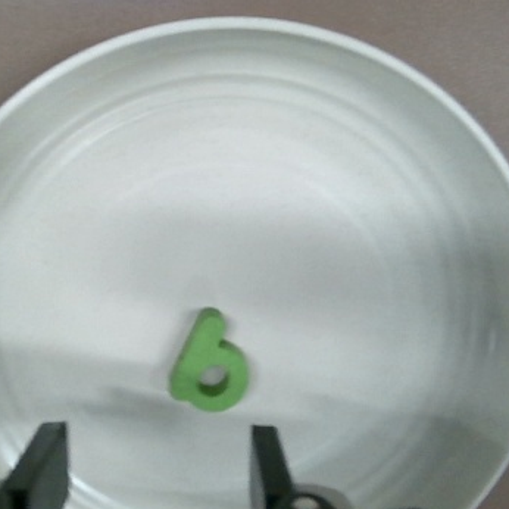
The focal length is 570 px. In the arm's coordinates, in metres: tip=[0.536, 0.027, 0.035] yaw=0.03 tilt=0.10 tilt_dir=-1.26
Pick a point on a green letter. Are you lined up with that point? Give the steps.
Green letter: at (209, 362)
Spot straight below the gripper: (164, 397)
Error right in the image ≈ 0.016 m
Error up in the image ≈ 0.017 m
Image right, in the arm's axes = (cos(yaw), sin(yaw)) = (cos(0.03), sin(0.03)) = (1.000, 0.030)
Image up, in the arm's axes = (-sin(yaw), cos(yaw)) = (-0.030, 1.000)
Move = error right · image right + error up · image up = 0.016 · (1.000, 0.030) + 0.017 · (-0.030, 1.000) = (0.015, 0.017) m
New position = tip + move = (0.536, 0.027) + (0.015, 0.017) = (0.551, 0.044) m
Length of the move = √(0.015² + 0.017²) = 0.023 m
Lined up (within 0.02 m)? 0.023 ≥ 0.02, so no
